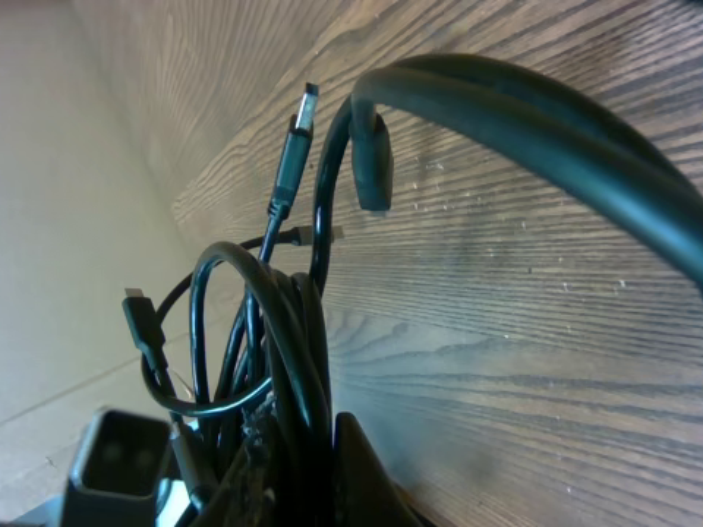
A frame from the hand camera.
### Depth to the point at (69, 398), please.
approximately 75.0 cm

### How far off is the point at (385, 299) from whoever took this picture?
approximately 29.9 cm

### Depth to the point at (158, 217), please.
approximately 83.4 cm

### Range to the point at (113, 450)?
approximately 24.8 cm

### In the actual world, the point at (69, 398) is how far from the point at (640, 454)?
approximately 81.8 cm

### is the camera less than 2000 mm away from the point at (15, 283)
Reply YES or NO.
YES

